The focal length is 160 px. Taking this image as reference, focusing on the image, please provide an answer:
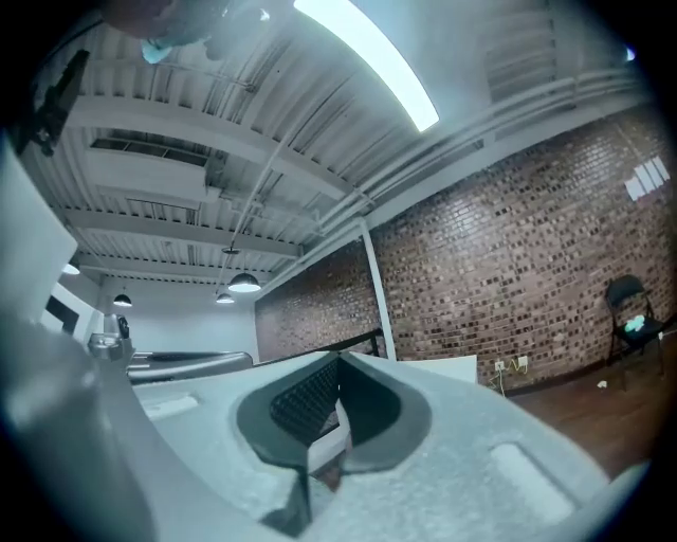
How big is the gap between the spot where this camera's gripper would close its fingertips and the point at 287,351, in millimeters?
4389

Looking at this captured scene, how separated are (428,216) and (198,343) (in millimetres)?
6583

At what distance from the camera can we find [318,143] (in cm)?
149.2

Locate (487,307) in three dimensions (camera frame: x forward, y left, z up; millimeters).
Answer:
(1241, -1451, -346)

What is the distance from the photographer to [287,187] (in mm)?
2013

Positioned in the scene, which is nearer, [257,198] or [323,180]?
[323,180]

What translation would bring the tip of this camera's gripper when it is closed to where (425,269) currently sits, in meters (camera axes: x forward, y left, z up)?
(1.631, -1.001, 0.089)

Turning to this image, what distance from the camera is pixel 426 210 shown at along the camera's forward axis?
1763mm

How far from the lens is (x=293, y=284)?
12.326 feet

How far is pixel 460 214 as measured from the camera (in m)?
1.478

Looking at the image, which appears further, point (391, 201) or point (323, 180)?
point (391, 201)

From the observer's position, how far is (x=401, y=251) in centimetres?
197.3

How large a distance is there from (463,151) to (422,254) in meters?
1.423

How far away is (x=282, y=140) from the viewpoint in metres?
1.048

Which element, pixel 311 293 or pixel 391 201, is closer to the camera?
pixel 391 201

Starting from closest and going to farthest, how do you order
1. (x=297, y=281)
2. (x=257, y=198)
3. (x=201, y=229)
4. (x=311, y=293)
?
(x=257, y=198), (x=201, y=229), (x=311, y=293), (x=297, y=281)

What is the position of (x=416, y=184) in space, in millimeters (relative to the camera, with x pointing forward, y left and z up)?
(1854, -1006, 1160)

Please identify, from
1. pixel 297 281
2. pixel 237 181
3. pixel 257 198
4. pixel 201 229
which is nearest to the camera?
pixel 237 181

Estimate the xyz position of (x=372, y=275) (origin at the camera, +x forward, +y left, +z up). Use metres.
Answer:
(2.051, -0.424, -0.043)

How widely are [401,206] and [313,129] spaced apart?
4.641 ft

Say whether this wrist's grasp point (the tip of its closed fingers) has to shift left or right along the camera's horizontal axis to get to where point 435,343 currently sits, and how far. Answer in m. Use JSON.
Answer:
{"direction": "right", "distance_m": 1.071}

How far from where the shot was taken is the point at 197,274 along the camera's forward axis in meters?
3.352

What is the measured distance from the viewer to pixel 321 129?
1.345 meters

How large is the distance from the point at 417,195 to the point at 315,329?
2836mm

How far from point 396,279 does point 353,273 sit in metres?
0.711

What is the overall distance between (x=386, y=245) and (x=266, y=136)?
1.933 meters

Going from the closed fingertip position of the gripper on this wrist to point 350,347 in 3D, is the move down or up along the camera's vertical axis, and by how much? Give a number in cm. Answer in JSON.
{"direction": "down", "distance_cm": 113.6}
